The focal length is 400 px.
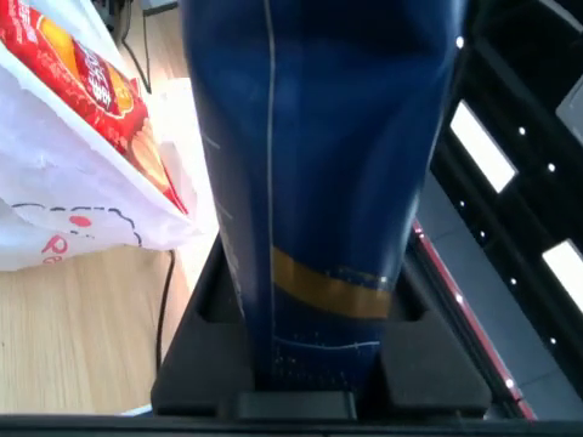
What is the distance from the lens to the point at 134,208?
8.66 inches

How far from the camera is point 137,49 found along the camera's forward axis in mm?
750

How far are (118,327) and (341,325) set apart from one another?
31.7 cm

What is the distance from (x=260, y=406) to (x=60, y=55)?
253mm

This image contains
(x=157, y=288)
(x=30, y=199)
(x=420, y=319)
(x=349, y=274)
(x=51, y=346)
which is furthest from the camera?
(x=157, y=288)

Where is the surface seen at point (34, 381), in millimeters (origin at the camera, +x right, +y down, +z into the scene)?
(-147, 94, 219)

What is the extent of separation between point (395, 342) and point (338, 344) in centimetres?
1.6

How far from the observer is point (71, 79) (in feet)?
0.77

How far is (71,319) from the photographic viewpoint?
0.28 metres

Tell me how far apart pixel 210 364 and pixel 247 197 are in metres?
0.04

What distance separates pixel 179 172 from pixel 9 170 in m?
0.12

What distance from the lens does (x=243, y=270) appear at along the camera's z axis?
2.45 inches

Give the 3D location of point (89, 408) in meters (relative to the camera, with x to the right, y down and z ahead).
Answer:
(-0.134, 0.125, 0.255)

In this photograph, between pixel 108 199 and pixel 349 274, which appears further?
pixel 108 199

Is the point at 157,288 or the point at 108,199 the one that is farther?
the point at 157,288

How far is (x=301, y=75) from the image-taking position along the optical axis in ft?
0.14

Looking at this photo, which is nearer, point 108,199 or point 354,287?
point 354,287

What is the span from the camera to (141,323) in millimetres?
376

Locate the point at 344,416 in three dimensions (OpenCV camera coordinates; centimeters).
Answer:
(0.8, 3.0, 6.1)

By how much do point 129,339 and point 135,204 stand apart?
174 mm

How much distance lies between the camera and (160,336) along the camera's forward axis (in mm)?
391

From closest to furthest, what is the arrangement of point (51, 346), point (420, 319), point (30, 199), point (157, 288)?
point (420, 319) → point (30, 199) → point (51, 346) → point (157, 288)

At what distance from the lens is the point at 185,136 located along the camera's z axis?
0.911 feet
